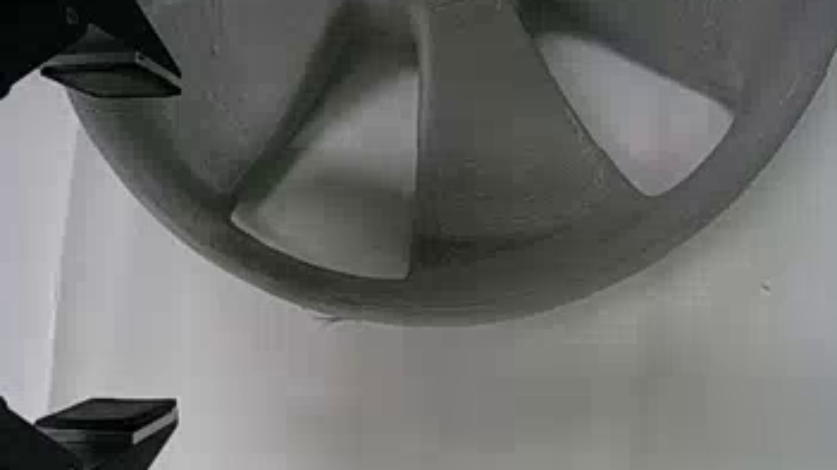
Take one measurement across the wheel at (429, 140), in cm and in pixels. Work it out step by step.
Real size ≈ 23.5 cm
Edges: (94, 140), (783, 140)
Size in pixels = 783 - 94 = 689 px
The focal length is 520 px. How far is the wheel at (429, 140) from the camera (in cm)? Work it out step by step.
Depth = focal length × real size / size in pixels = 520 × 23.5 / 689 = 17.7 cm
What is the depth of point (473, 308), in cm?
17.2
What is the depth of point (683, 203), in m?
0.176
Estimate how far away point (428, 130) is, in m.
0.201
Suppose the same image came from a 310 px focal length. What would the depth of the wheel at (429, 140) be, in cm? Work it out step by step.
Depth = focal length × real size / size in pixels = 310 × 23.5 / 689 = 10.6 cm
